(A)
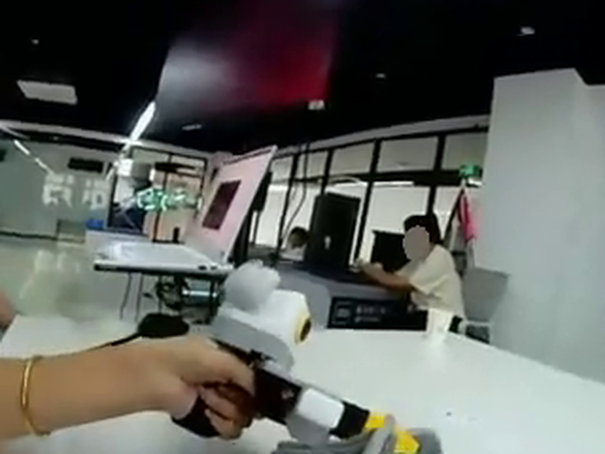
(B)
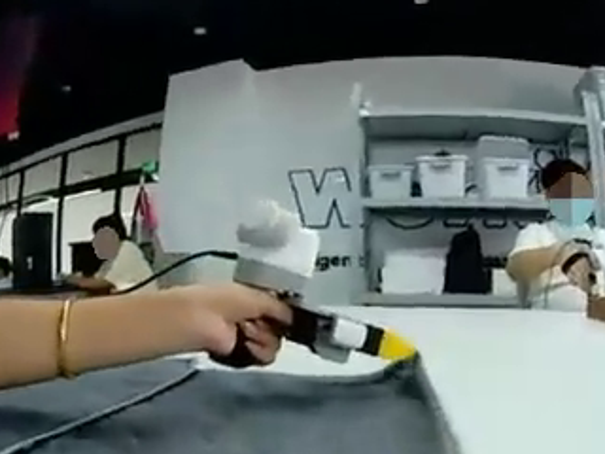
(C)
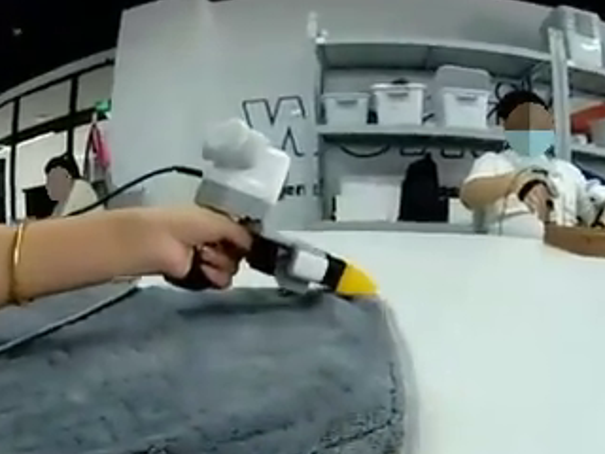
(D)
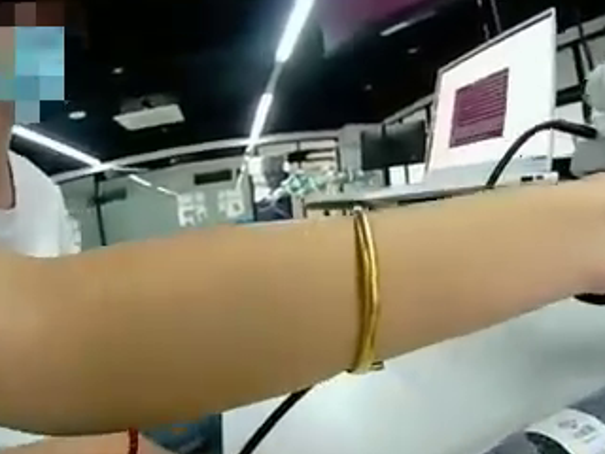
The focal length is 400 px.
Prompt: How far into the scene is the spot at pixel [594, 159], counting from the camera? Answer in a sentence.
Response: The range from the camera to the spot at pixel [594, 159] is 0.18 m.

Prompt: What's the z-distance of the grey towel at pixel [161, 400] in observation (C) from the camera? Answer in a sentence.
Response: The distance between the lens and the grey towel at pixel [161, 400] in observation (C) is 0.17 m.

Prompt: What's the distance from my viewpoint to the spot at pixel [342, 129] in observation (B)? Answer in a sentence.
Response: By my estimate, the spot at pixel [342, 129] in observation (B) is 3.04 m from the camera.

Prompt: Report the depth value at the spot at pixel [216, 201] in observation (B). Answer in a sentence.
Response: The camera is separated from the spot at pixel [216, 201] in observation (B) by 3.03 m.

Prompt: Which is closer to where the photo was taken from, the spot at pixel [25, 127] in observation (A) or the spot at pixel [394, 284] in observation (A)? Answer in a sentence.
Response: In the comparison between the spot at pixel [25, 127] in observation (A) and the spot at pixel [394, 284] in observation (A), the closer to the camera is the spot at pixel [394, 284] in observation (A).

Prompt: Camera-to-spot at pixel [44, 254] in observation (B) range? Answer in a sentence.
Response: The spot at pixel [44, 254] in observation (B) has a depth from the camera of 2.65 m.

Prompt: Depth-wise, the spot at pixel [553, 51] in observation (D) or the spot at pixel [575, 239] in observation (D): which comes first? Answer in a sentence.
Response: The nearer to the camera, of the spot at pixel [553, 51] in observation (D) and the spot at pixel [575, 239] in observation (D), is the spot at pixel [575, 239] in observation (D).

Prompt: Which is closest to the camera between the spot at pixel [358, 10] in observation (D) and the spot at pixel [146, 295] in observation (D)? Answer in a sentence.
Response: Of the spot at pixel [358, 10] in observation (D) and the spot at pixel [146, 295] in observation (D), the lower depth value goes to the spot at pixel [146, 295] in observation (D).

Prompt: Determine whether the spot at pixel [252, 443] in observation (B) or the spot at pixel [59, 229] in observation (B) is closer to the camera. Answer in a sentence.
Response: Checking the spot at pixel [252, 443] in observation (B) against the spot at pixel [59, 229] in observation (B), the one with less depth is the spot at pixel [252, 443] in observation (B).

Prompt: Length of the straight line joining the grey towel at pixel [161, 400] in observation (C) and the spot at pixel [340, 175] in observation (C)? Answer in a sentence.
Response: Measured point to point, the grey towel at pixel [161, 400] in observation (C) and the spot at pixel [340, 175] in observation (C) are 2.75 m apart.

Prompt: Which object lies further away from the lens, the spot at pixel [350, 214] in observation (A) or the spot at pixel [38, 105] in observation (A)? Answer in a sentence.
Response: Checking the spot at pixel [350, 214] in observation (A) against the spot at pixel [38, 105] in observation (A), the farther from the camera turns out to be the spot at pixel [38, 105] in observation (A).

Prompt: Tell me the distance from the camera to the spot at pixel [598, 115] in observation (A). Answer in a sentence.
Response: The image puts the spot at pixel [598, 115] in observation (A) at a depth of 2.23 m.

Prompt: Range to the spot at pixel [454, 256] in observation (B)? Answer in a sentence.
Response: In camera coordinates, the spot at pixel [454, 256] in observation (B) has a depth of 2.43 m.

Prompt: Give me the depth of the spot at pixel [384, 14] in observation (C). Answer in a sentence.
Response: By my estimate, the spot at pixel [384, 14] in observation (C) is 2.75 m from the camera.

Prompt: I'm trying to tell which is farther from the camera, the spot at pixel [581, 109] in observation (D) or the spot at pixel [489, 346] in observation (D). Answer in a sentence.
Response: Between the spot at pixel [581, 109] in observation (D) and the spot at pixel [489, 346] in observation (D), the one lying at greater depth is the spot at pixel [581, 109] in observation (D).

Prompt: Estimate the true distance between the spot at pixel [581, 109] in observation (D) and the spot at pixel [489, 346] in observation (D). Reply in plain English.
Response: Straight-line distance, the spot at pixel [581, 109] in observation (D) to the spot at pixel [489, 346] in observation (D): 4.01 m.

